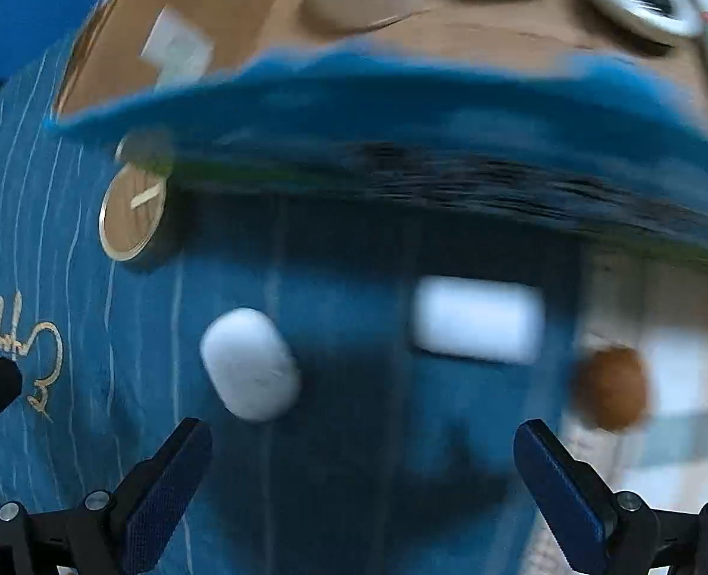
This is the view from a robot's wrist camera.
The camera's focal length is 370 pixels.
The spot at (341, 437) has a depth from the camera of 0.162 m.
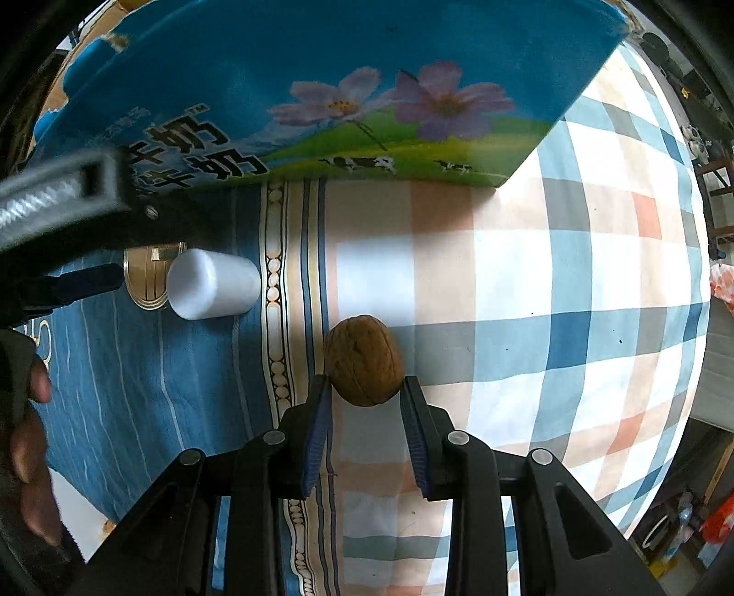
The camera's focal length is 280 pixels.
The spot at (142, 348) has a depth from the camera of 0.152 m.
